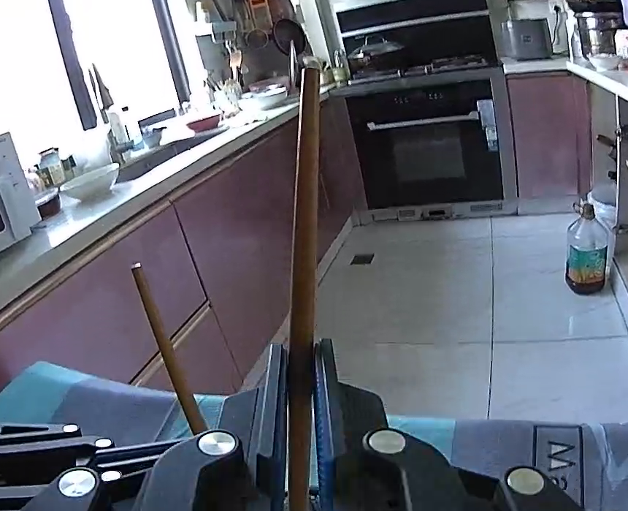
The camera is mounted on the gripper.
[request] Checking: how far is the point at column 47, row 313 from my camera right now? Answer in a sentence.
[reply] In camera coordinates, the point at column 47, row 313 has a depth of 767 millimetres.
[request] What's the front-to-back distance from the point at column 64, row 247 to the point at column 502, row 150, relative to the camera? Answer in a sentence.
[reply] The difference in camera distance, the point at column 502, row 150 minus the point at column 64, row 247, is 1321 millimetres.
[request] How far is the point at column 70, row 363 from me, looking through this camera? Answer in a sentence.
[reply] The scene depth at the point at column 70, row 363 is 809 millimetres.
[request] Tell me how much more distant the point at column 398, row 173 is than the point at column 599, row 77. Answer in a sentence.
[reply] The distance from the camera to the point at column 398, row 173 minus the distance to the point at column 599, row 77 comes out to 1140 millimetres.
[request] What's the as-the-crow-flies distance from the point at column 502, row 150 to the point at column 70, row 363? Answer in a sentence.
[reply] In the real scene, the point at column 502, row 150 and the point at column 70, row 363 are separated by 2128 millimetres, point to point.
